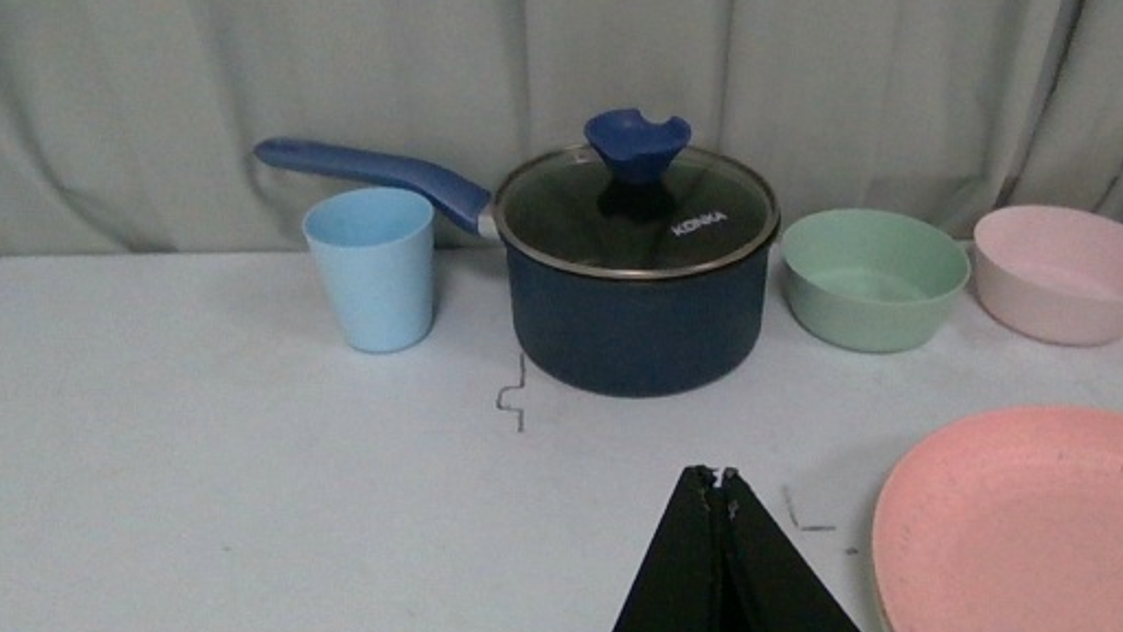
(1) I'm wondering how far the pink plate located at (1099, 573) is from the green bowl located at (874, 277). (Unit: cm)
Solution: ~25.8 cm
(2) Can you estimate how wide the green bowl located at (874, 277) actually is, in cm?
Solution: About 11.2 cm.
(3) Identify whichever of the green bowl located at (874, 277) and the pink plate located at (1099, 573) lies farther from the camera.
Solution: Probably the green bowl.
